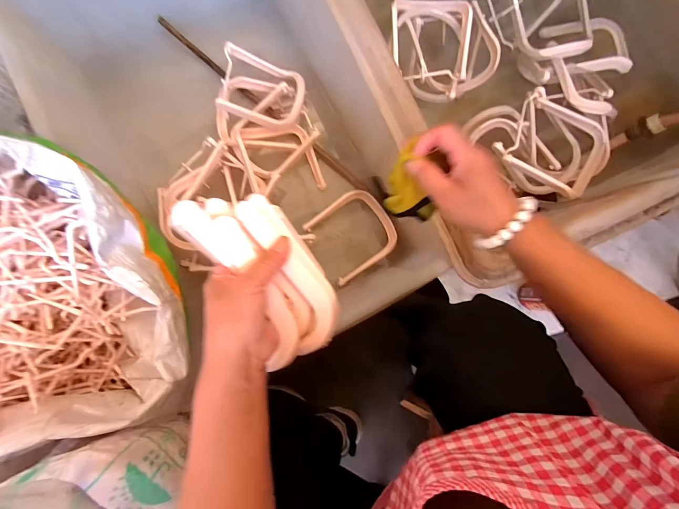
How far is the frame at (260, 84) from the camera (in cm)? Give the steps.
Opposite edges: (221, 80), (302, 112)
Actual span ≈ 20.1 cm
Span in pixels = √((302 − 221)² + (112 − 80)²) = 87 px
Focal length ≈ 310 px
Distance from the camera = focal length × actual span ÷ span in pixels = 310 × 20.1 ÷ 87 = 71.6 cm
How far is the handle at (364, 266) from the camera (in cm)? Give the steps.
Opposite edges: (307, 233), (369, 192)
Actual span ≈ 18.0 cm
Span in pixels = √((369 − 307)² + (233 − 192)²) = 74 px
Distance from the camera = focal length × actual span ÷ span in pixels = 310 × 18.0 ÷ 74 = 75.4 cm
